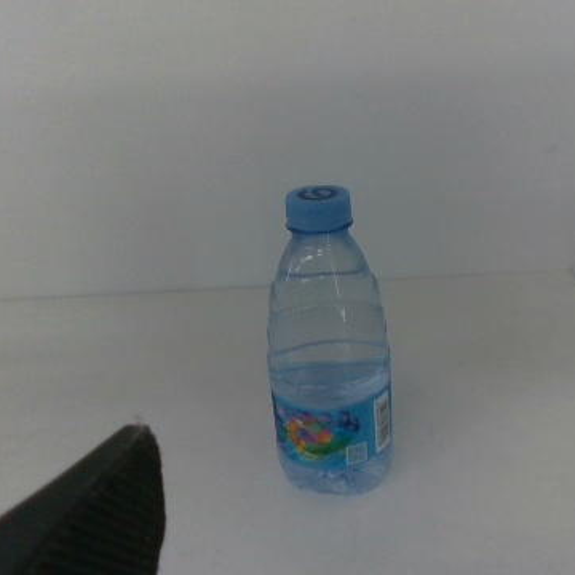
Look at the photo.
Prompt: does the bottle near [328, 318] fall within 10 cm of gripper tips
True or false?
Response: False.

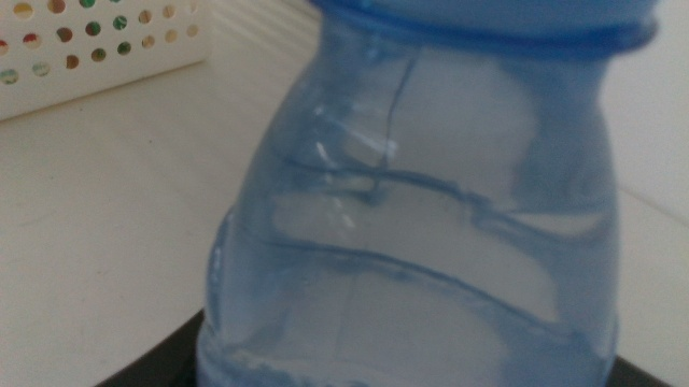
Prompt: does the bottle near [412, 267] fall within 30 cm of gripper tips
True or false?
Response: True.

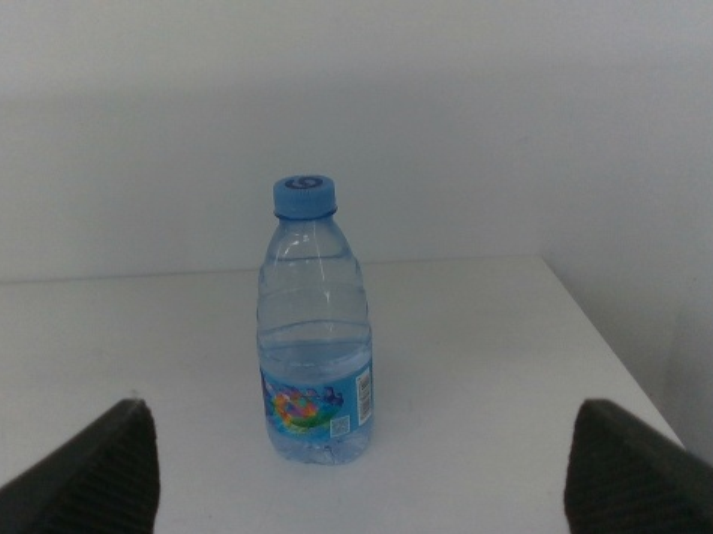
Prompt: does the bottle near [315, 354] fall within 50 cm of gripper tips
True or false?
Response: True.

